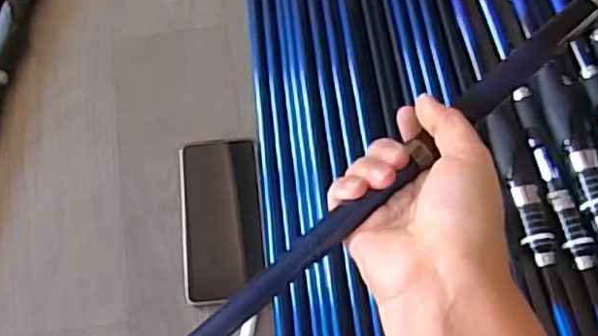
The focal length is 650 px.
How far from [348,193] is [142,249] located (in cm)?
31.2

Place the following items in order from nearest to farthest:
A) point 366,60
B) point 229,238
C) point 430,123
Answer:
point 430,123, point 229,238, point 366,60

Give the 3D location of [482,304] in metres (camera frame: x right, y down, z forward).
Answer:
(0.078, 0.058, 0.279)

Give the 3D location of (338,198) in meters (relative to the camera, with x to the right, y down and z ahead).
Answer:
(0.021, 0.017, 0.352)

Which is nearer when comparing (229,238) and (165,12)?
(229,238)

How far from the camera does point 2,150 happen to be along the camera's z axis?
2.072 ft

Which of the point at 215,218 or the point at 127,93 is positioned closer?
the point at 215,218

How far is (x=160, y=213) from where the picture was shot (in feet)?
2.003

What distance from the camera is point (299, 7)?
2.272 ft

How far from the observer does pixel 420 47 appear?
682mm

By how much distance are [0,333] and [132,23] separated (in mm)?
347

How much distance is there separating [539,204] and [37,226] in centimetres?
46.4

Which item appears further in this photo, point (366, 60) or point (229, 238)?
point (366, 60)

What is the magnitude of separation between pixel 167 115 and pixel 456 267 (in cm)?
43.4

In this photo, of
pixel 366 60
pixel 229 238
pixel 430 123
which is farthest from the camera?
pixel 366 60

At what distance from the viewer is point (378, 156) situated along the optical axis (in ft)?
1.170

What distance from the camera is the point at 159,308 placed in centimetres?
57.4

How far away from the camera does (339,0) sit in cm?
68.7

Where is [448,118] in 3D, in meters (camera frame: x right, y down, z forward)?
(0.074, -0.024, 0.328)

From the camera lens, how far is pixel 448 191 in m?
0.299

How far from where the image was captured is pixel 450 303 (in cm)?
28.2

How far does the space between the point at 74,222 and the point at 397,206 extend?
37.4cm

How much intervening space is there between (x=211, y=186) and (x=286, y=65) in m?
0.152
